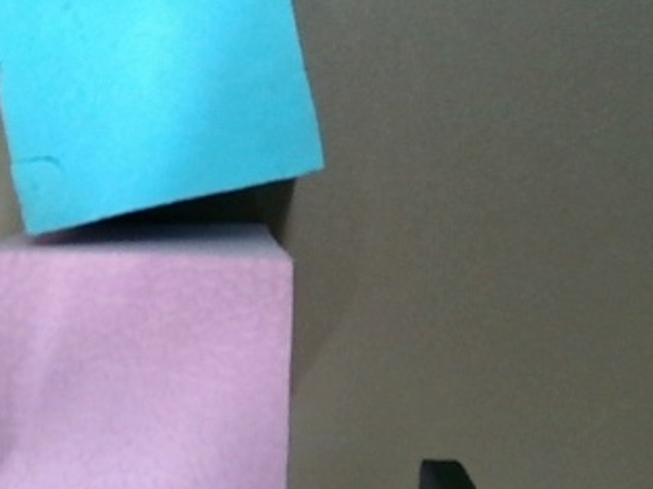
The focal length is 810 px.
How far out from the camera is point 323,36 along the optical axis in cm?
20.9

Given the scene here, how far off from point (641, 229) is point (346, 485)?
105mm

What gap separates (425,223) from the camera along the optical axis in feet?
0.716

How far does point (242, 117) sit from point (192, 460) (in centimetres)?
6.5

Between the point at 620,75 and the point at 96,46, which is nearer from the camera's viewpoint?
the point at 96,46

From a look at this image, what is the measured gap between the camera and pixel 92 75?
0.146 m

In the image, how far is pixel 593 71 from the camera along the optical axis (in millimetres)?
220

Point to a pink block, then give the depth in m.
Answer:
(134, 406), 0.150 m

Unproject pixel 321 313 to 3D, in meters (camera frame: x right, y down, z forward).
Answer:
(-0.002, 0.018, 0.216)

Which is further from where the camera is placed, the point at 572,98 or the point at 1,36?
the point at 572,98

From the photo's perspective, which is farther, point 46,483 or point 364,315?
point 364,315

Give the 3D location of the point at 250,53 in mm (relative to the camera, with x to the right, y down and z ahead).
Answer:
(-14, -36, 150)

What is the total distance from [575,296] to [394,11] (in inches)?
3.56

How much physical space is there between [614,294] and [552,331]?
2.0 centimetres

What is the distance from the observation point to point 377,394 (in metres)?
0.221

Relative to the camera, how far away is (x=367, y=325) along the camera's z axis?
21.9 cm

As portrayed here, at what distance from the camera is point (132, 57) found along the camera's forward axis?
147 mm

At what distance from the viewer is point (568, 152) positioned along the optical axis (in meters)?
0.222
